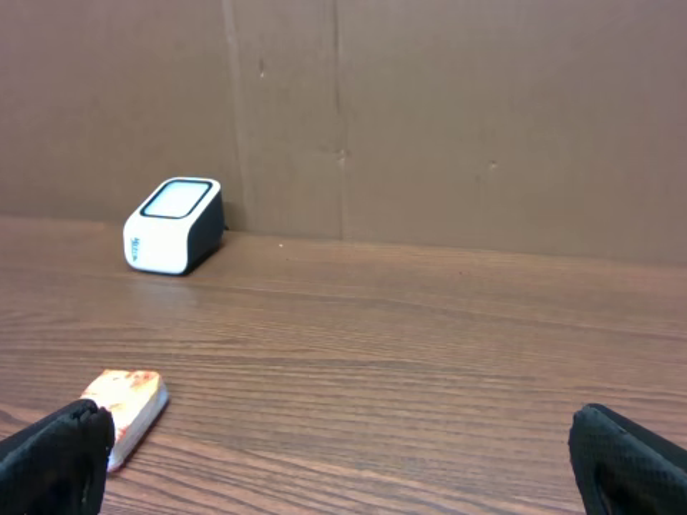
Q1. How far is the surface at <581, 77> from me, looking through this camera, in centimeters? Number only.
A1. 50.2

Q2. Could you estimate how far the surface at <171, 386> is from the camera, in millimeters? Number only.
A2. 386

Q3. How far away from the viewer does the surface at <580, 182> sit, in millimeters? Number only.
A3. 550

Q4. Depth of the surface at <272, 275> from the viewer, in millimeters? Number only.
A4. 566

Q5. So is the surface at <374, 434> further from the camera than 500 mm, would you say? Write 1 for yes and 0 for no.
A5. 0

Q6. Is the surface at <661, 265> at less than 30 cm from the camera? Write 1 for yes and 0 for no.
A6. 0

